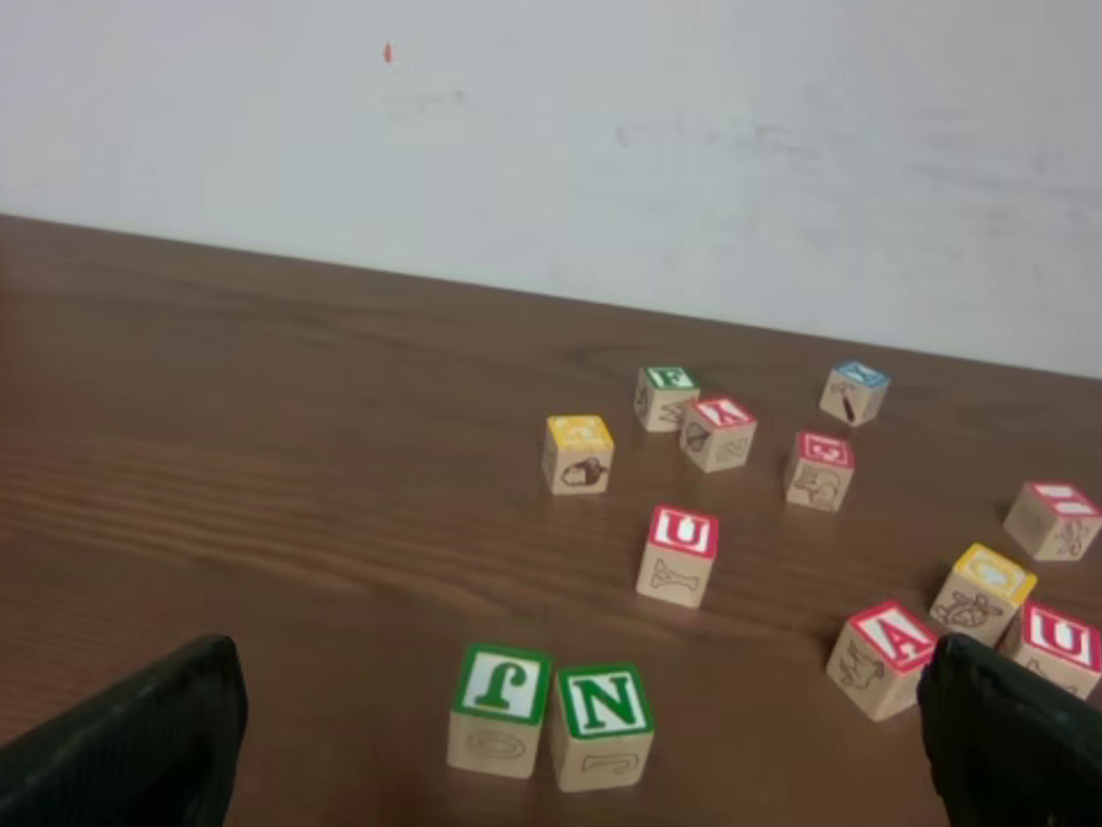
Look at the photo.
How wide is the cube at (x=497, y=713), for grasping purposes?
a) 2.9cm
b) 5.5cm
a
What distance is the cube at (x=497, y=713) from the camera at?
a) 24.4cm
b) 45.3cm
a
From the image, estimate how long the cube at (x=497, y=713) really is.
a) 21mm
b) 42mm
b
